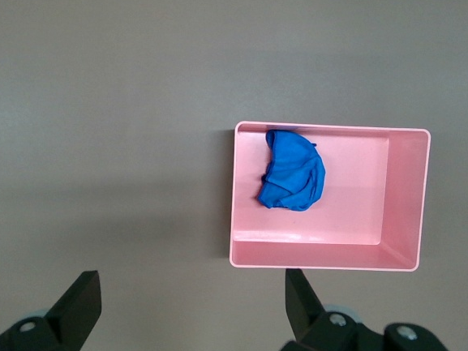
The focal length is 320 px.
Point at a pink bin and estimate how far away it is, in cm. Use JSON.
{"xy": [363, 224], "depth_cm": 62.5}
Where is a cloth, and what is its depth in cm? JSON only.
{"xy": [294, 179], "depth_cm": 56.9}
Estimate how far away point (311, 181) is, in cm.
57.9
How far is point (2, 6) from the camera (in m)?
0.577
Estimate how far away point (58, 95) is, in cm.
59.3
